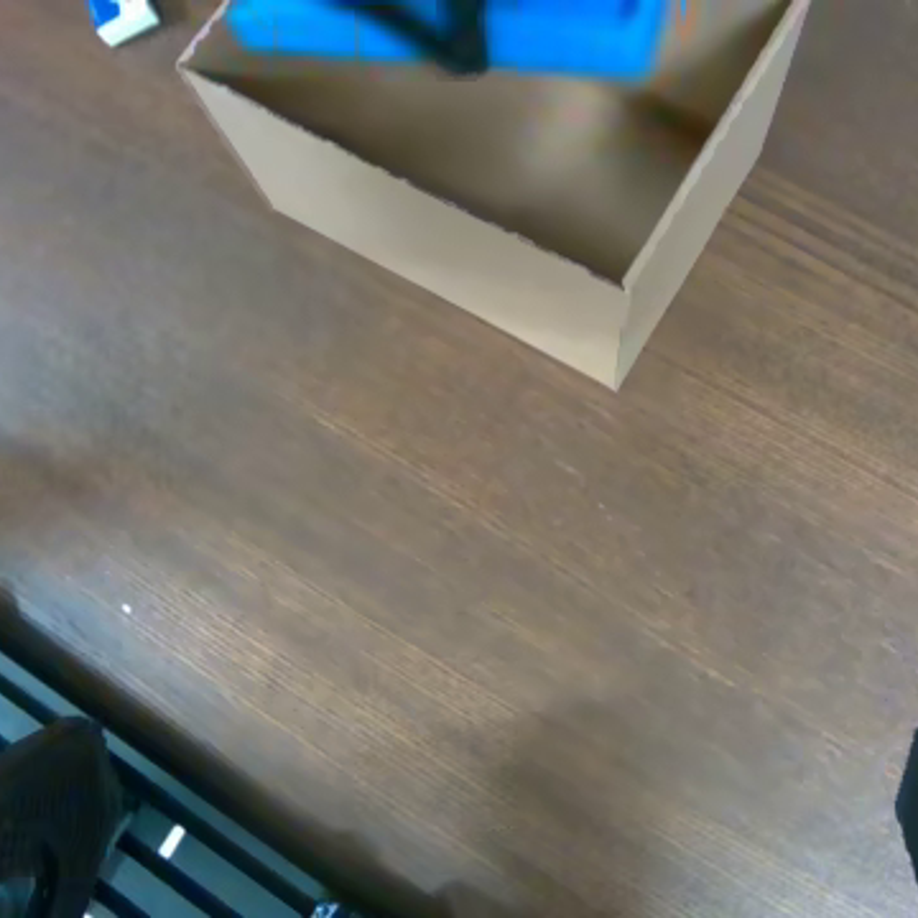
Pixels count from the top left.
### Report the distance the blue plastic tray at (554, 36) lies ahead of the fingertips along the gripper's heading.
7.8 inches.

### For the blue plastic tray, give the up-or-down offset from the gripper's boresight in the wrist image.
Up: 3.3 inches.

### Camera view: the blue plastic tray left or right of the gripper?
Right.

